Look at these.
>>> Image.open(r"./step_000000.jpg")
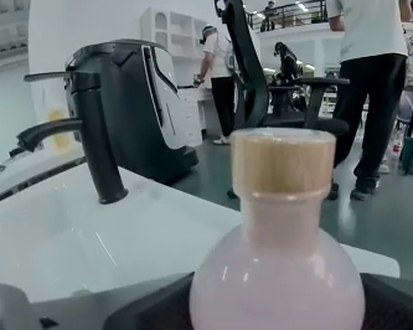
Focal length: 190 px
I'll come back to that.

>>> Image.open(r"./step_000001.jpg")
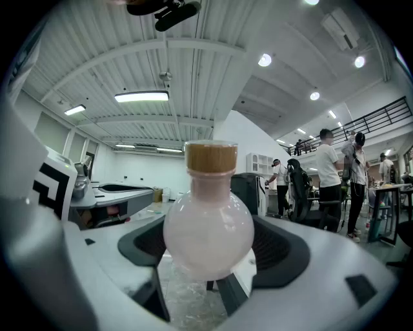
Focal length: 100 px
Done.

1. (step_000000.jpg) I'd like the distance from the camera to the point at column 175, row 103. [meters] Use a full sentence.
The distance from the camera to the point at column 175, row 103 is 1.52 metres.
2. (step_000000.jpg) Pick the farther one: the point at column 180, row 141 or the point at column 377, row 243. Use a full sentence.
Comparing the point at column 180, row 141 with the point at column 377, row 243, the object at greater depth is the point at column 180, row 141.
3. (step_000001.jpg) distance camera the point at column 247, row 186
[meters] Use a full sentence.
The distance from the camera to the point at column 247, row 186 is 1.58 metres.
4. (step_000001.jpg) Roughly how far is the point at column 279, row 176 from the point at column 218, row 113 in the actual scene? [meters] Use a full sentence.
In the real scene, the point at column 279, row 176 and the point at column 218, row 113 are separated by 2.45 metres, point to point.
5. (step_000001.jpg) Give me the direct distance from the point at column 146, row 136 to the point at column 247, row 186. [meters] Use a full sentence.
The distance of the point at column 146, row 136 from the point at column 247, row 186 is about 4.26 metres.
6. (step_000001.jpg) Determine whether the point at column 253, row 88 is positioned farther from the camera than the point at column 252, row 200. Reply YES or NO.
YES.
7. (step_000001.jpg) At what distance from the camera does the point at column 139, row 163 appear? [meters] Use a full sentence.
Along the camera's viewing axis, the point at column 139, row 163 is 4.85 metres out.
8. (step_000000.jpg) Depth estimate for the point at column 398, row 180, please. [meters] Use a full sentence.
Looking through the camera, the point at column 398, row 180 is about 0.97 metres away.
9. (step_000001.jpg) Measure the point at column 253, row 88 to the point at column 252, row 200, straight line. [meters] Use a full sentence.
The direct distance between the point at column 253, row 88 and the point at column 252, row 200 works out to 5.75 metres.
